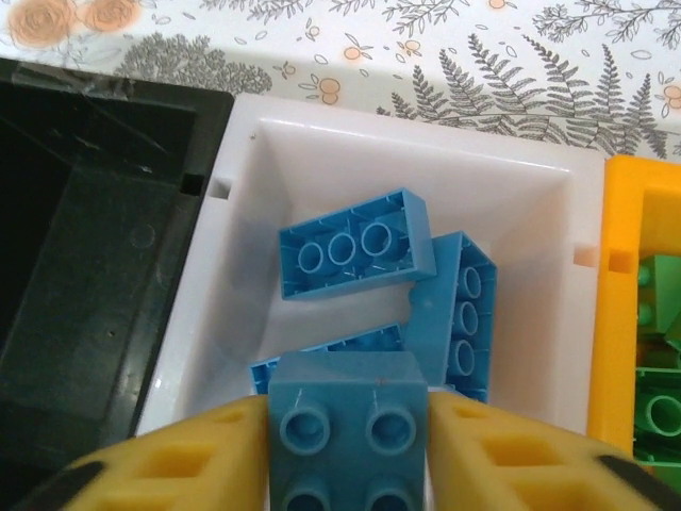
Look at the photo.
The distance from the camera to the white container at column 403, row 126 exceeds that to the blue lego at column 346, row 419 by 5.0 cm.
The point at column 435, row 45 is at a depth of 23.1 cm.
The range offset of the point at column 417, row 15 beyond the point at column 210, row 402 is 9.8 cm.
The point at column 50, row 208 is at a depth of 20.4 cm.
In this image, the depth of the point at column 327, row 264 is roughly 16.7 cm.
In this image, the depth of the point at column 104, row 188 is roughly 21.3 cm.
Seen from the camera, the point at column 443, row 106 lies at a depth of 22.2 cm.
